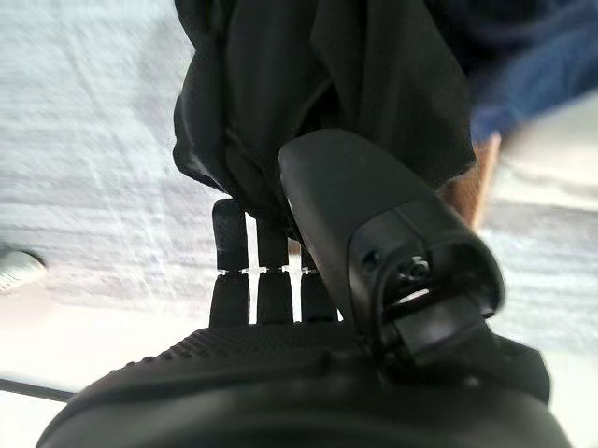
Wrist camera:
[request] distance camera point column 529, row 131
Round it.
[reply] 38 cm
